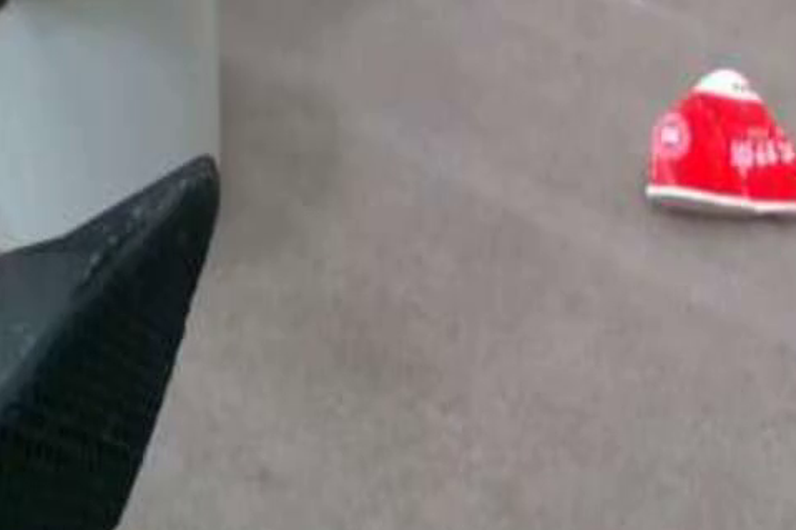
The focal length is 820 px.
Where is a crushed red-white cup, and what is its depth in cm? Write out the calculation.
Pixel: (727, 160)
Edges: (650, 142), (795, 142)
Apparent size = 795 − 650 = 145 px
Real size ≈ 14.1 cm
Distance = focal length × real size ÷ apparent size = 820 × 14.1 ÷ 145 = 79.7 cm
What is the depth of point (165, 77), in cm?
61.8
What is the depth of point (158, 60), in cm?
60.8
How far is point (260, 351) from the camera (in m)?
0.557
